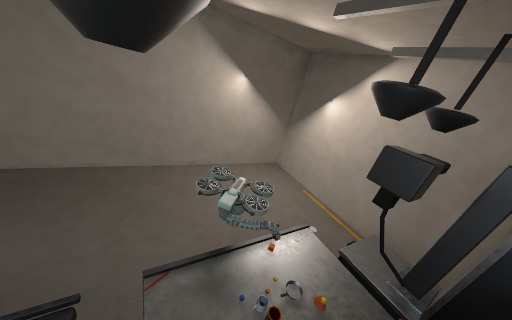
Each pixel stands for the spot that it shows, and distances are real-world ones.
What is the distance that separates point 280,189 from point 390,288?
3.024m

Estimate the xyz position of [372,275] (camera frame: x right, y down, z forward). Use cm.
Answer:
(135.0, 133.9, 209.3)

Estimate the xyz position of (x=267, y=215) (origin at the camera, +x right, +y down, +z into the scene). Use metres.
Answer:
(0.240, 1.157, 3.763)

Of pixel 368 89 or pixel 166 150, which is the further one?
pixel 166 150

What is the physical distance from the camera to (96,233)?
252.0 centimetres

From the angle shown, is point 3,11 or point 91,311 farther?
point 3,11

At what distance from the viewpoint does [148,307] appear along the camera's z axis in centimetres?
126.4

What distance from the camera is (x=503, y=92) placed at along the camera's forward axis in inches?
94.69

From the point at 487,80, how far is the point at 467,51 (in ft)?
4.446

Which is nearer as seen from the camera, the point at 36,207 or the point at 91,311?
the point at 91,311

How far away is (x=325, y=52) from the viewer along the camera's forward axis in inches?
183.58

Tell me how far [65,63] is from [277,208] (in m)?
4.569

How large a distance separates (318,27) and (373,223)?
3.905 meters

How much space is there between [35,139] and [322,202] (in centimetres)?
602.0

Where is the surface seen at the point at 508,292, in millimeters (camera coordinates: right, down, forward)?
(2603, 1366, 1861)

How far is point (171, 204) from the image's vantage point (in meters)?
3.363

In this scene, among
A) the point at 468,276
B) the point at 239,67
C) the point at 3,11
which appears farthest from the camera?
the point at 239,67

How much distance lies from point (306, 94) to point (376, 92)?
4534 mm

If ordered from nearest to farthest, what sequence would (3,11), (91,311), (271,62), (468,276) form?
1. (91,311)
2. (468,276)
3. (3,11)
4. (271,62)

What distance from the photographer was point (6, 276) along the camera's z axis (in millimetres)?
1878

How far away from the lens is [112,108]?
345.9cm

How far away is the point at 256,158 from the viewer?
586.3 centimetres

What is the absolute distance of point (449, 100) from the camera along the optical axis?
2.824m
